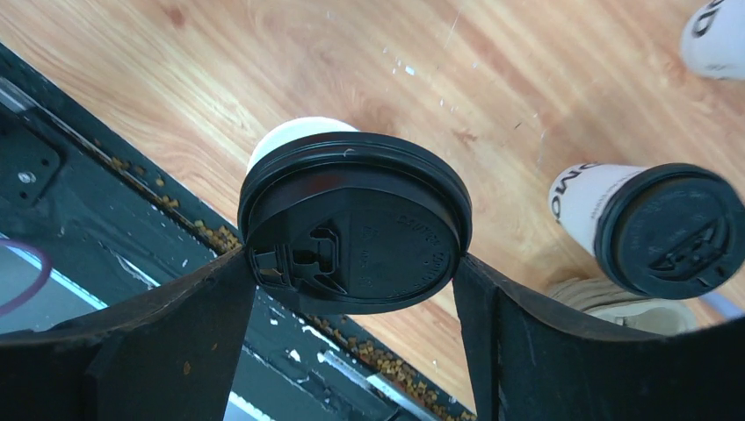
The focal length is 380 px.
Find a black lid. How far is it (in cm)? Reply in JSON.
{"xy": [355, 218], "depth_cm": 11.7}
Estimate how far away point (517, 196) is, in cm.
34.5
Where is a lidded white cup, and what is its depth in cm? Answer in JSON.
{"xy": [649, 224], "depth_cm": 22.8}
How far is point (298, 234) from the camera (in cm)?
12.1
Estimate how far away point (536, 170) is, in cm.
33.9
